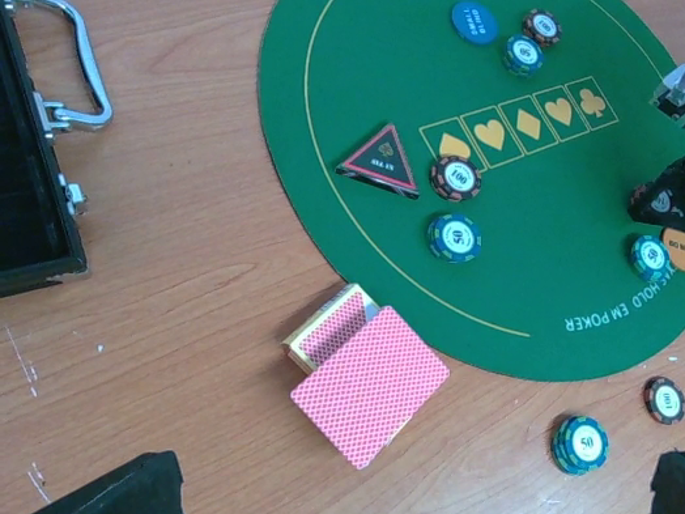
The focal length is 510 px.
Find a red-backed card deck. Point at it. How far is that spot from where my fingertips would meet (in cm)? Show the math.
Where the fingertips would meet: pixel (417, 485), depth ≈ 9.5 cm
Red-backed card deck: pixel (382, 376), depth ≈ 33.1 cm
Forward = object depth - fingertip depth = 33.1 - 9.5 = 23.6 cm
Right of the fingertips ≈ -2.1 cm
Down from the fingertips ≈ 1.4 cm
Straight-line distance = √(forward² + right² + down²) = √(23.6² + (-2.1)² + 1.4²) = 23.7 cm
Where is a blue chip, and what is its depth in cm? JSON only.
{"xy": [475, 22], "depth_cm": 48.9}
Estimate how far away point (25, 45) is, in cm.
34.4
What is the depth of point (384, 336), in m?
0.34
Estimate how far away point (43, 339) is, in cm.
30.0
